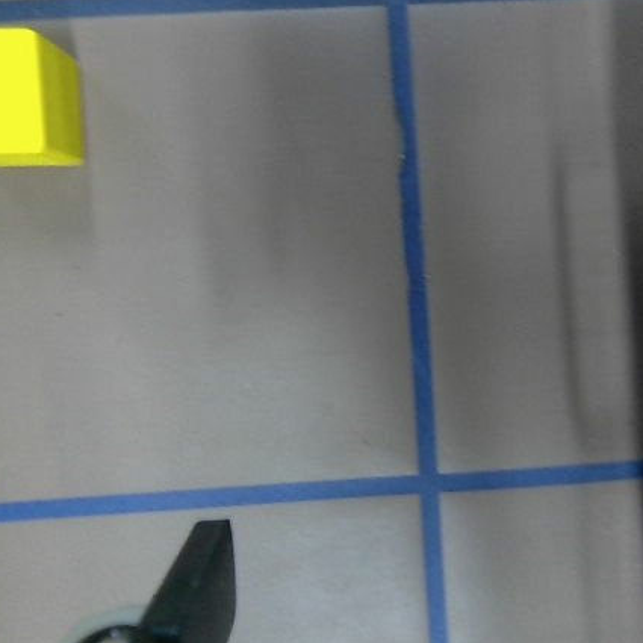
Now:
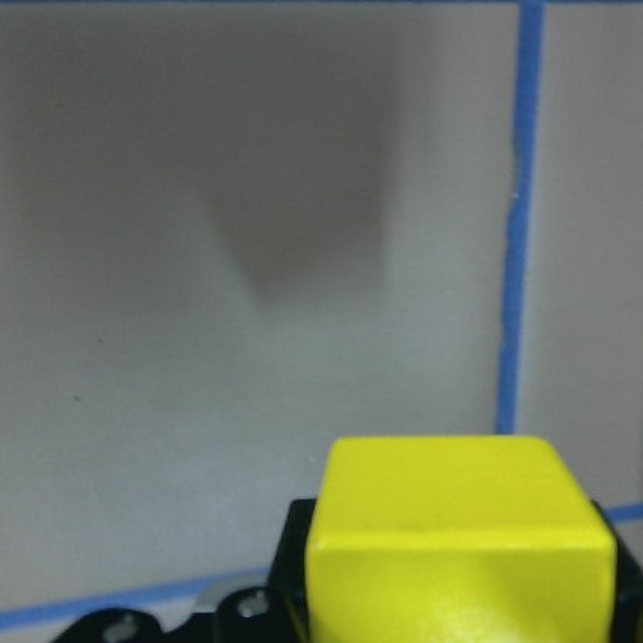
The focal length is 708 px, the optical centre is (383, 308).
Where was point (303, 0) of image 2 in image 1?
[228, 12]
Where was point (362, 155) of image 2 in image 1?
[280, 131]
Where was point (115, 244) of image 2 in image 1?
[84, 200]
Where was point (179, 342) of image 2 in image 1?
[131, 286]
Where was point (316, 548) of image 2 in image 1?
moved
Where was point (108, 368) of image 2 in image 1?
[74, 305]
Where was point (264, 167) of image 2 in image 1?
[200, 140]
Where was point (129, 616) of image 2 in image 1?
on the gripper
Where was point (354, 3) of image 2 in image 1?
[268, 12]
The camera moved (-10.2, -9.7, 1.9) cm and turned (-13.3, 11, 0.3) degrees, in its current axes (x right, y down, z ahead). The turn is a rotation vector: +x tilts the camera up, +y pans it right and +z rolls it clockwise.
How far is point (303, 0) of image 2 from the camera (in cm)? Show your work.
In image 1: (228, 12)
Lens distortion: small
Corrected for the turn = (228, 12) rotated by (13.3, -11, -0.3) degrees = (39, -237)
Disparity in x = 39 - 303 = -264 px
Pixels from centre = 39 - 383 = -344 px
Depth = (focal length * move right - pixels from centre * move ahead) / disparity = (708 * (-10.2) - (-344) * 1.9) / (-264) = (-7221.6 - (-653.6)) / (-264) = -6568 / (-264) = 24.9 cm
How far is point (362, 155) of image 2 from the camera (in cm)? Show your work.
In image 1: (280, 131)
Lens distortion: small
Corrected for the turn = (280, 131) rotated by (13.3, -11, -0.3) degrees = (116, -72)
Disparity in x = 116 - 362 = -246 px
Pixels from centre = 116 - 383 = -267 px
Depth = (focal length * move right - pixels from centre * move ahead) / disparity = (708 * (-10.2) - (-267) * 1.9) / (-246) = (-7221.6 - (-507.3)) / (-246) = -6714.3 / (-246) = 27.3 cm
